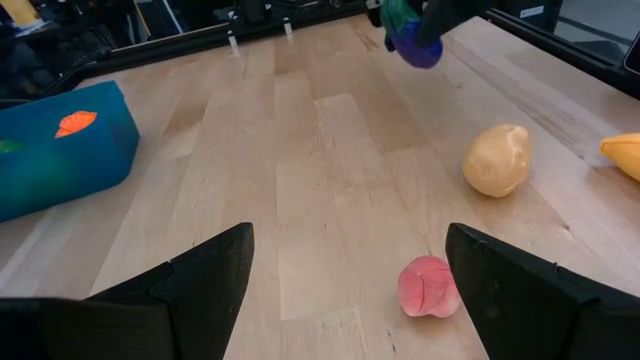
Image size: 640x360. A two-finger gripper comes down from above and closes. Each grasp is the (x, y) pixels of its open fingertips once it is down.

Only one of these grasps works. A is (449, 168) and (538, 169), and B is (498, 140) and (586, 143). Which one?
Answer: A

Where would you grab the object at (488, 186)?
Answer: [[447, 167], [544, 183]]

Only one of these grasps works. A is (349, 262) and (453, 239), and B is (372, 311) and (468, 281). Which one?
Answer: B

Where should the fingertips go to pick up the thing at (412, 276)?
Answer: [[378, 291], [479, 305]]

